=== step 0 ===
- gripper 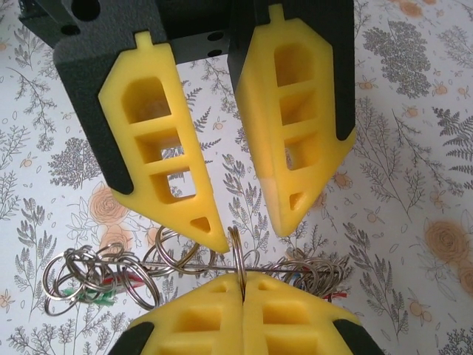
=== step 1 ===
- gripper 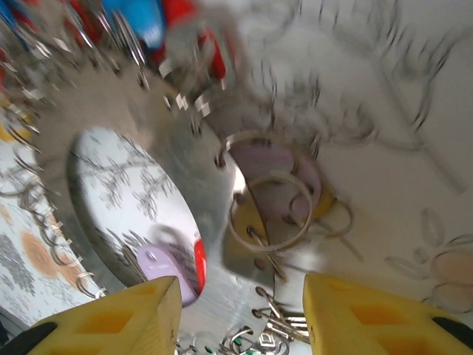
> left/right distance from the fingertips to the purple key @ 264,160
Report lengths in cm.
Estimate: 0.7 cm right.
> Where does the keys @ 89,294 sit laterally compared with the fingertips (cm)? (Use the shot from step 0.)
Just about 13.1 cm left.
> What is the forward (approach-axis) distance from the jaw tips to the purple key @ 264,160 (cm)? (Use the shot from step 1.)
Approximately 1.6 cm.
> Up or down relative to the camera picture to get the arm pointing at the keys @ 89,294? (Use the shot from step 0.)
Needs to go down.
